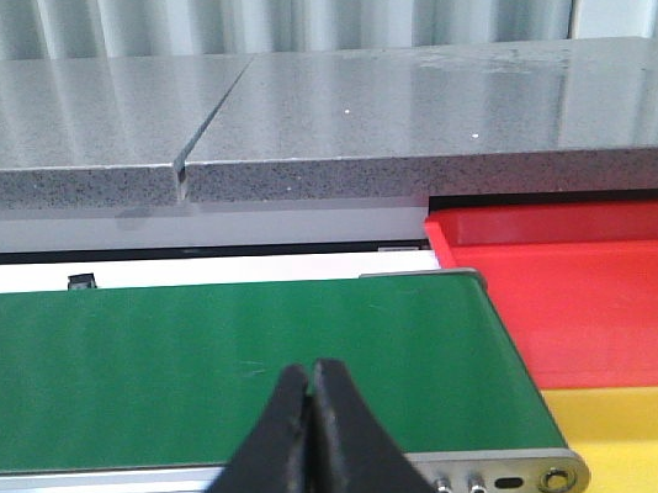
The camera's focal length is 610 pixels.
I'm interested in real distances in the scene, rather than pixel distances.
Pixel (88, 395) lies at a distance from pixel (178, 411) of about 5 cm.
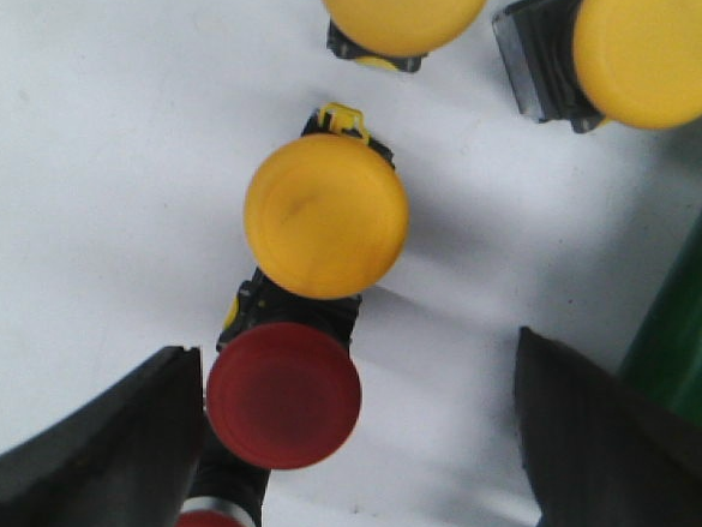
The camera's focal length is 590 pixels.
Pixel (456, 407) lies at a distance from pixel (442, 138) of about 10 cm.
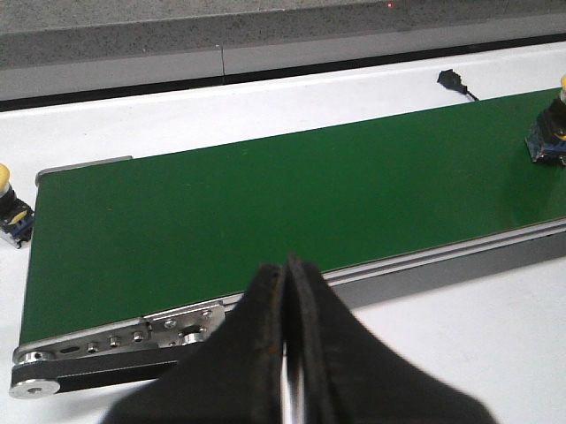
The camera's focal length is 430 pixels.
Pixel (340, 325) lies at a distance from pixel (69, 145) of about 48 cm.
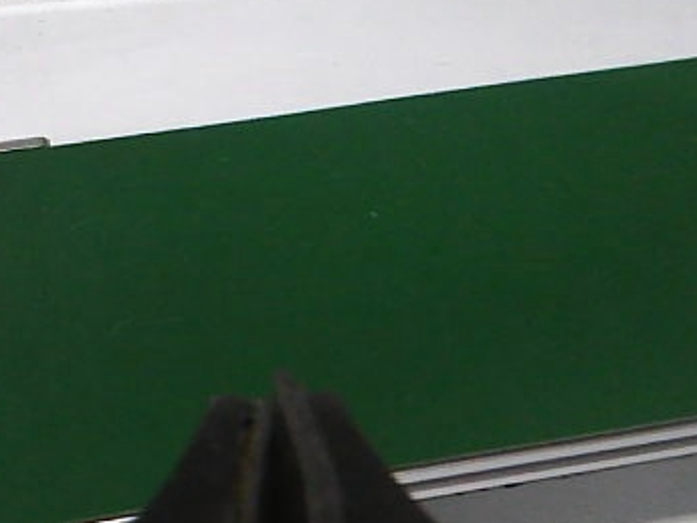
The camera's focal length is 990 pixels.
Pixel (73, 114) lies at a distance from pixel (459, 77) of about 19 cm.
